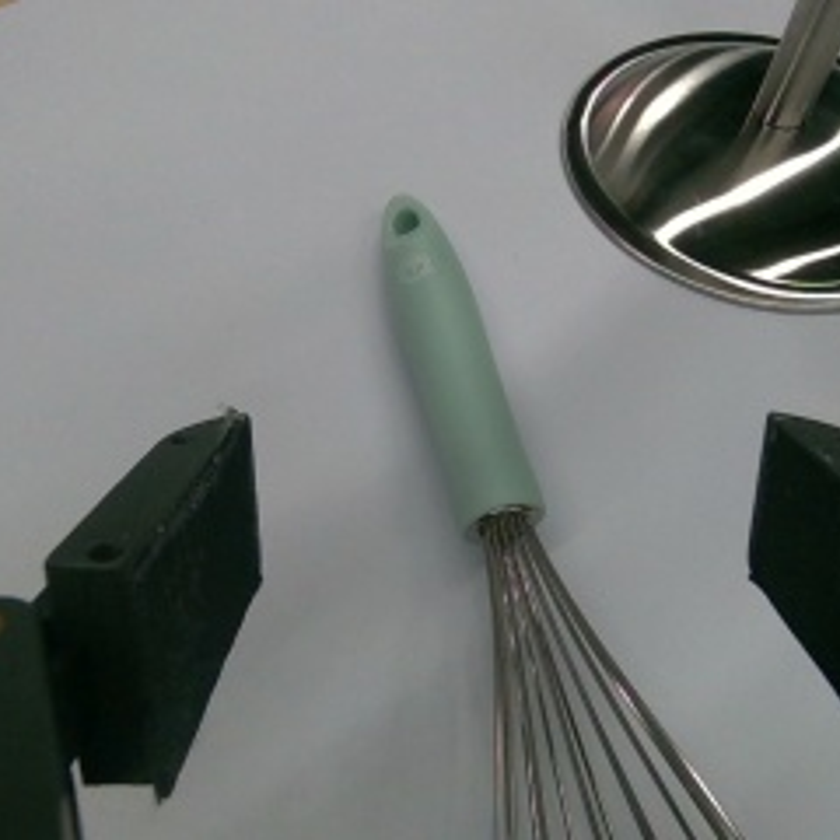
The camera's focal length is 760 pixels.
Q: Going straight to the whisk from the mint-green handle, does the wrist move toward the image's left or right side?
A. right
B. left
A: A. right
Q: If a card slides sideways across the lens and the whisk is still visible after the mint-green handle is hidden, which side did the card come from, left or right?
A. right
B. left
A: B. left
